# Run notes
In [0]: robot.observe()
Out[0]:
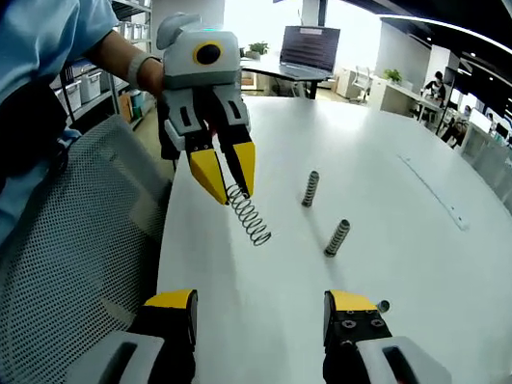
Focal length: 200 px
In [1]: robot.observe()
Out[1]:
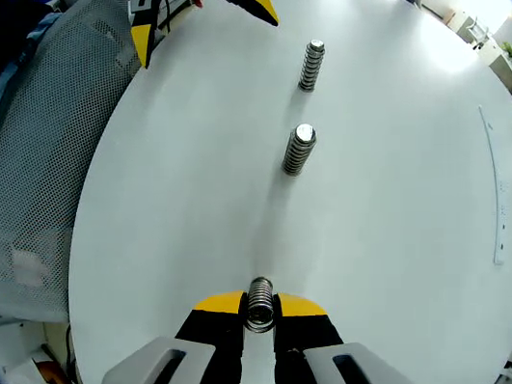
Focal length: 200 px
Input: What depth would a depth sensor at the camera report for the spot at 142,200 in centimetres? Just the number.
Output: 16.4
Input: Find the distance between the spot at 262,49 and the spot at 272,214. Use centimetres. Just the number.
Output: 18.9
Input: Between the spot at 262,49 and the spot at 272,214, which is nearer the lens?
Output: spot at 272,214
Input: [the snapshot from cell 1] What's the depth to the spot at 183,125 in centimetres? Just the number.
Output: 17.9
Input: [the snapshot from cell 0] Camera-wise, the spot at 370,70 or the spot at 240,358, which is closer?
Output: spot at 240,358
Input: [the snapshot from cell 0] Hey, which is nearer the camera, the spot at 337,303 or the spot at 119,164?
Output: spot at 337,303
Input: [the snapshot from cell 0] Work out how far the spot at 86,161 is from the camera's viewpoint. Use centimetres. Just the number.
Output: 19.3
